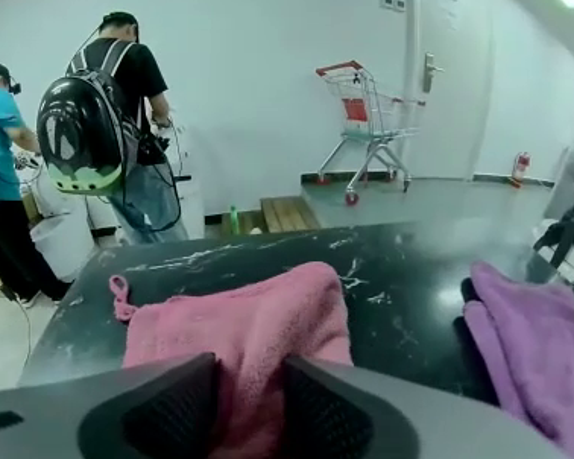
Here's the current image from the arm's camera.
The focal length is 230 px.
Along the camera's viewing axis, the spot at pixel [41, 190] is 1.11 meters out.
The spot at pixel [190, 75] is at a depth of 1.35 meters.
The range from the camera to the spot at pixel [366, 181] is 2.02 meters.
